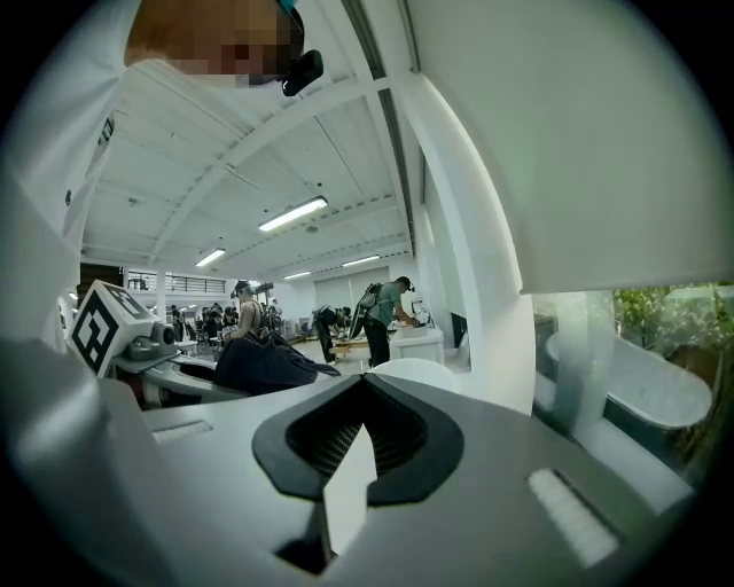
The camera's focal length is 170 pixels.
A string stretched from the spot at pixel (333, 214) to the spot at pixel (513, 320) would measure ten feet.
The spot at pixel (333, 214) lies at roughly ten feet from the camera.
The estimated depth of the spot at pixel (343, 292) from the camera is fifteen feet.
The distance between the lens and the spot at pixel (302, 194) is seven feet.
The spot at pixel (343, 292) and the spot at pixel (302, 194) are nine feet apart.
